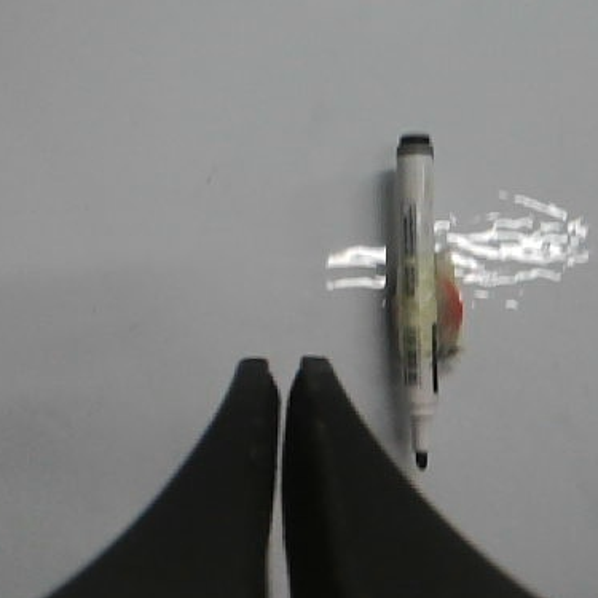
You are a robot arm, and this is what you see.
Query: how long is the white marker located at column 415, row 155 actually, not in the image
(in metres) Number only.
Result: 0.134
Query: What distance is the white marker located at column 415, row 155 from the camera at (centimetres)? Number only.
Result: 31.7
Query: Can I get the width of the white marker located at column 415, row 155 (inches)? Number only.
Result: 0.6
